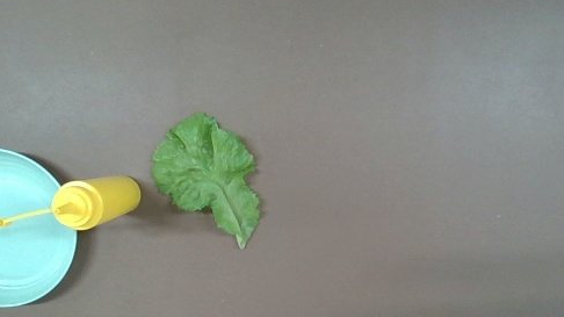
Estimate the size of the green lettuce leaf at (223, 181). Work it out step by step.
True span ~ 14.1 cm
Edge pixels: (162, 140), (258, 204)
Span in the image = sqrt((258 - 162)**2 + (204 - 140)**2) = 115 px
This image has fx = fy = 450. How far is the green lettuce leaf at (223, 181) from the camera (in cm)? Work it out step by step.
Depth = focal length * true span / span in the image = 450 * 14.1 / 115 = 55.2 cm
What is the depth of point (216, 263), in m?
0.579
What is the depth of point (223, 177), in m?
0.548
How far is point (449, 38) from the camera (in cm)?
53.7
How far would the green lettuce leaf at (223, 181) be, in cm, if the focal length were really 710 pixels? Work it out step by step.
Depth = focal length * true span / span in the image = 710 * 14.1 / 115 = 87.1 cm
